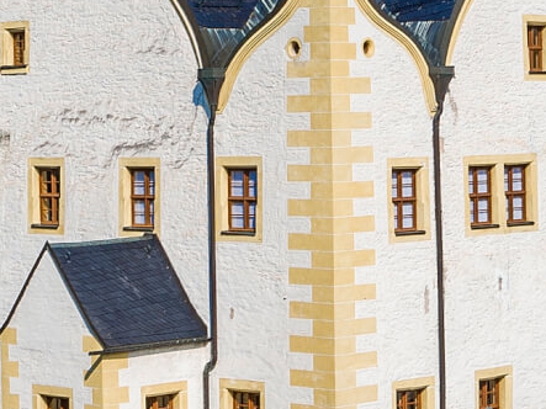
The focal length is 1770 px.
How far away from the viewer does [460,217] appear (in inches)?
1154

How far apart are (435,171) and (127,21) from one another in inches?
234

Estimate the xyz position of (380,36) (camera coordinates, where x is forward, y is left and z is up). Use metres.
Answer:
(27.96, -1.70, 2.67)

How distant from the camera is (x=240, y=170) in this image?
28747 millimetres

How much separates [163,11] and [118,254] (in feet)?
13.6

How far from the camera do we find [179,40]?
29475 millimetres

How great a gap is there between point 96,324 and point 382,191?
4971mm

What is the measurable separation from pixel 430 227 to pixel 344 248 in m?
1.97

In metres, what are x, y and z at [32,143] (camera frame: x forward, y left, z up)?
(31.89, 4.32, 1.10)

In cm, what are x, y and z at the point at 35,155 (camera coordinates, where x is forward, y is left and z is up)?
(3188, 428, 88)

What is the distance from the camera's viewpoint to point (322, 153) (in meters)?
27.5

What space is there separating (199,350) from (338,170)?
401 centimetres

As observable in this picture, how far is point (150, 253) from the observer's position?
1170 inches

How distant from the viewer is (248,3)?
3050 centimetres

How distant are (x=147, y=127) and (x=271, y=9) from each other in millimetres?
3217

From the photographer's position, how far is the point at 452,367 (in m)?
29.2

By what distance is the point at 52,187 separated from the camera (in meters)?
31.8

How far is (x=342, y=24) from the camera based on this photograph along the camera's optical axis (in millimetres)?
27418
